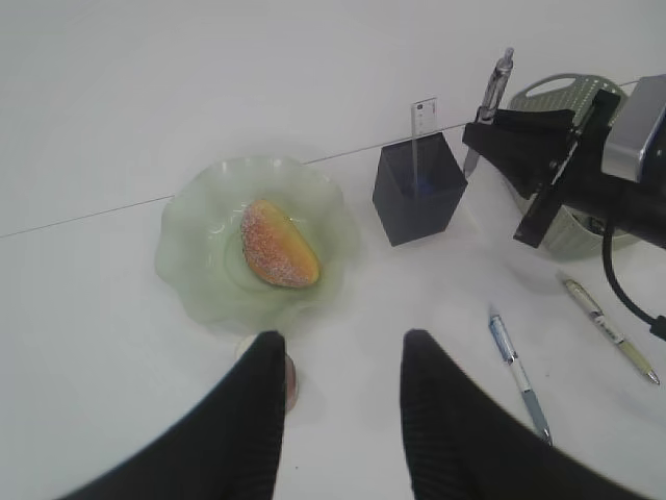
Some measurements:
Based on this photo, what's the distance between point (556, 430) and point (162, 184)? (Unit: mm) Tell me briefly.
Looks like 532 millimetres.
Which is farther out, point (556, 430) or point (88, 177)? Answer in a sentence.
Point (88, 177) is more distant.
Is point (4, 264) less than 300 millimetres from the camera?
no
